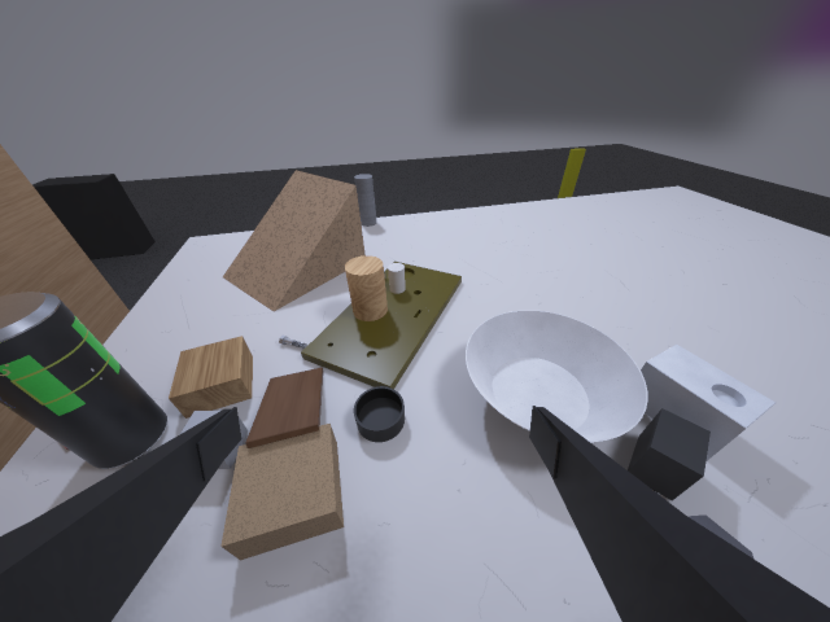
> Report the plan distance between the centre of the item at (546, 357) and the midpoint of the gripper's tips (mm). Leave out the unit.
161
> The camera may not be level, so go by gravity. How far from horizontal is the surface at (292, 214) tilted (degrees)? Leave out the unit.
35
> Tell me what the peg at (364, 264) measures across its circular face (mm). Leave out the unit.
41
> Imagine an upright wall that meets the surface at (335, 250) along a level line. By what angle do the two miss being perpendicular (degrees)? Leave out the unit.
90
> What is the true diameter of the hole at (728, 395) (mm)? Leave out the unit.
20
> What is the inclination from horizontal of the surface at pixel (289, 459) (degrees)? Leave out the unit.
0
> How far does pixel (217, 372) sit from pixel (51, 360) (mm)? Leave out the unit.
103
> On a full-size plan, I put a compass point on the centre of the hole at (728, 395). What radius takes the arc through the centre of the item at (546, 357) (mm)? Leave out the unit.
123
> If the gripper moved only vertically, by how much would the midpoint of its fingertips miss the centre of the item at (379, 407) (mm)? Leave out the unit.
88
